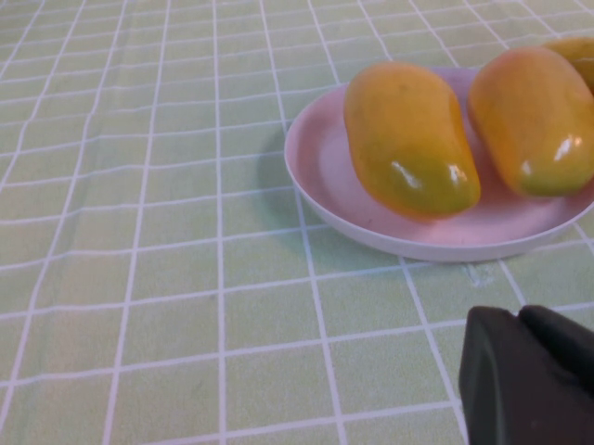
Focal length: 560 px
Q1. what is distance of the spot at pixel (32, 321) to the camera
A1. ~29.0 centimeters

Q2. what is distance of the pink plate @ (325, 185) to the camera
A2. ~34.7 centimeters

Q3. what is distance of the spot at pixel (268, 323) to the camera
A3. ~27.6 centimeters

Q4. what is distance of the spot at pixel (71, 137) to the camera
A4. ~42.1 centimeters

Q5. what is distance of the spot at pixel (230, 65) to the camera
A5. ~49.0 centimeters

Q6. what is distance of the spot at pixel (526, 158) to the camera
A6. ~28.9 centimeters

